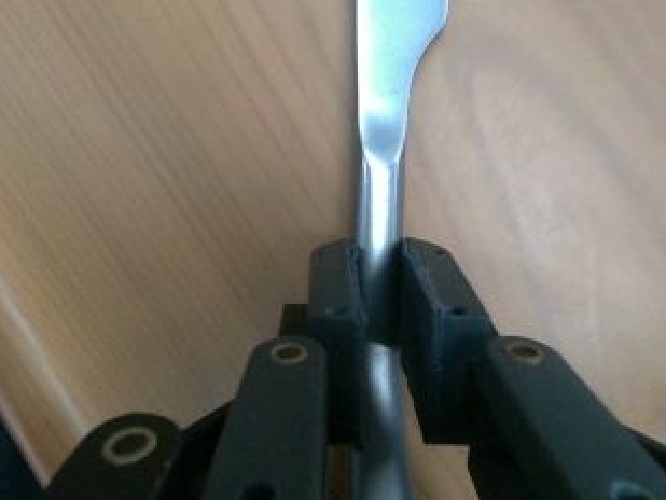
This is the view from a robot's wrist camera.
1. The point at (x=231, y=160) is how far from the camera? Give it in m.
About 0.118 m from the camera.
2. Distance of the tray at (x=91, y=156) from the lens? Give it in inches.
Roughly 4.8 in from the viewpoint.
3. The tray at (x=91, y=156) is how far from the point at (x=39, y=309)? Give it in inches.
Approximately 1.7 in.
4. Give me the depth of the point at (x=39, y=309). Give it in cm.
12.7 cm.
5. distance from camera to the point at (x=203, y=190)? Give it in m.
I'd estimate 0.119 m.
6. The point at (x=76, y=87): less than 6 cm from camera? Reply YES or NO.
NO
